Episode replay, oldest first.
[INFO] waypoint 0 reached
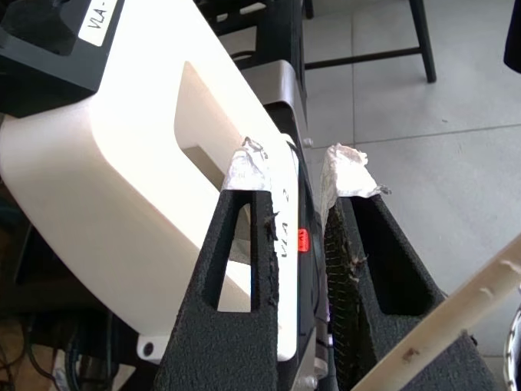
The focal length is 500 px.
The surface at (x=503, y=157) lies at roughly 1.34 metres from the camera.
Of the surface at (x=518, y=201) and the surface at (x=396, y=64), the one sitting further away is the surface at (x=396, y=64).
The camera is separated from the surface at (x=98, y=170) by 0.22 metres.
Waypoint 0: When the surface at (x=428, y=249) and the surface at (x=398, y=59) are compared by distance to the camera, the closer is the surface at (x=428, y=249).
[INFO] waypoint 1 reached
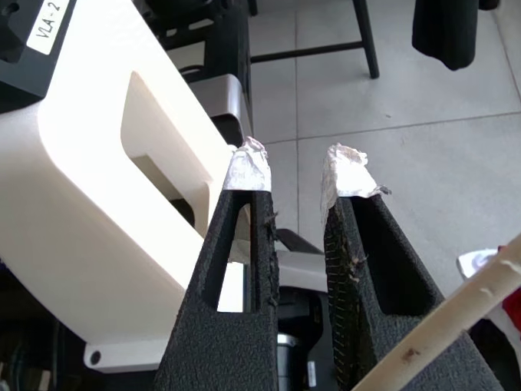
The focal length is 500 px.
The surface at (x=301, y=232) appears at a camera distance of 1.32 metres.
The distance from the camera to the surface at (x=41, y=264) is 0.29 metres.
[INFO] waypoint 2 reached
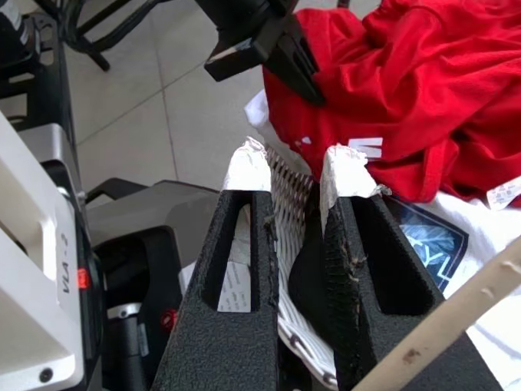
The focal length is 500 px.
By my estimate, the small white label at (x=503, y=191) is 0.35 metres from the camera.
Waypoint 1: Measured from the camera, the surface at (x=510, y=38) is 1.45 metres away.
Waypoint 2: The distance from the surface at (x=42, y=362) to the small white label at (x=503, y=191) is 0.38 metres.
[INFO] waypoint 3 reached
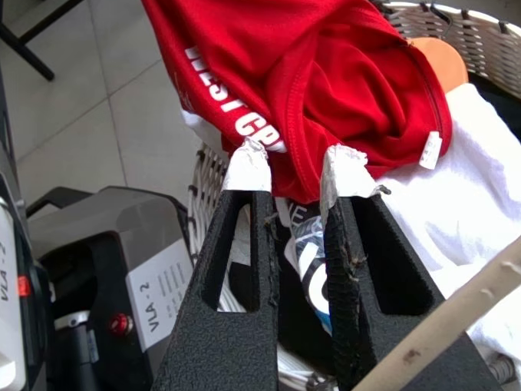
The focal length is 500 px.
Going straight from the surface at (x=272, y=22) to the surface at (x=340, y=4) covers 0.05 metres.
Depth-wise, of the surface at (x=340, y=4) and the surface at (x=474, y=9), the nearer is the surface at (x=340, y=4).
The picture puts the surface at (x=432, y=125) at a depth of 0.38 metres.
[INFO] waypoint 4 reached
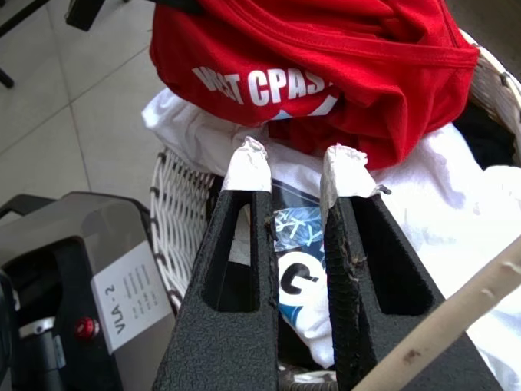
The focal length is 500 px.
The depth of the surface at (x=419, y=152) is 0.39 metres.
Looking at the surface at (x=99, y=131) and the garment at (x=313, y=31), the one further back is the surface at (x=99, y=131).
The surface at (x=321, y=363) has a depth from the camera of 0.38 metres.
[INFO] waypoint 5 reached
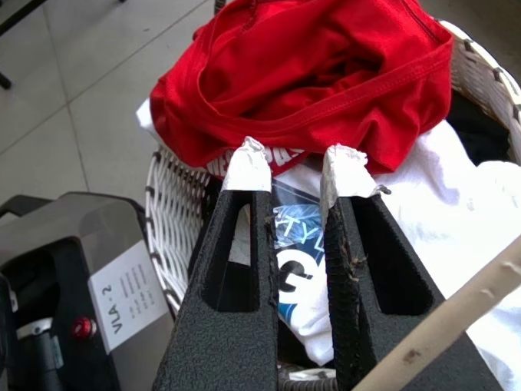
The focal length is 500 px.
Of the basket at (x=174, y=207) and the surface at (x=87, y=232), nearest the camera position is the basket at (x=174, y=207).
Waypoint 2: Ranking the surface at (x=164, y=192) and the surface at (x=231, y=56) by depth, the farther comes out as the surface at (x=164, y=192).
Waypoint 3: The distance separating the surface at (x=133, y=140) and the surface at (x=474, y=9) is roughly 0.74 metres.
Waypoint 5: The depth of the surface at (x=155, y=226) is 0.51 metres.
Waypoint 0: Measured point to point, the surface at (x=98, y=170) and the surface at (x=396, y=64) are 1.56 metres apart.
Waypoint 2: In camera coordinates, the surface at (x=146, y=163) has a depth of 1.16 metres.
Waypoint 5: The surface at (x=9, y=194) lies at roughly 1.20 metres from the camera.
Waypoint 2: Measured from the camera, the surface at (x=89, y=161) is 1.29 metres away.
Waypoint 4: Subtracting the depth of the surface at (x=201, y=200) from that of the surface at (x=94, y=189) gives 0.50 metres.
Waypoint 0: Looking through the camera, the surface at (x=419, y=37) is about 1.40 metres away.
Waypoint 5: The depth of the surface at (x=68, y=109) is 1.22 metres.
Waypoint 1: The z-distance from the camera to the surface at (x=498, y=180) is 1.24 metres.
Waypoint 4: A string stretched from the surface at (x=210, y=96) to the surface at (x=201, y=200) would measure 0.20 metres.
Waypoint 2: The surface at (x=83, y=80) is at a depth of 1.47 metres.
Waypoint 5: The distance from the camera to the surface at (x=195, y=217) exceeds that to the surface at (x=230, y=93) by 0.16 metres.
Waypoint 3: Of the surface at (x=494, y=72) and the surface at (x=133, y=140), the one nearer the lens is the surface at (x=494, y=72).
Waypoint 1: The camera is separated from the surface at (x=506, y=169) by 1.25 metres.
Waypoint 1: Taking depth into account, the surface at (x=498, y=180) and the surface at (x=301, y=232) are 0.51 metres apart.
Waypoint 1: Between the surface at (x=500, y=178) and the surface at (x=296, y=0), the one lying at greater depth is the surface at (x=296, y=0).
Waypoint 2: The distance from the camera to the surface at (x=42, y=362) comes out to 0.40 metres.
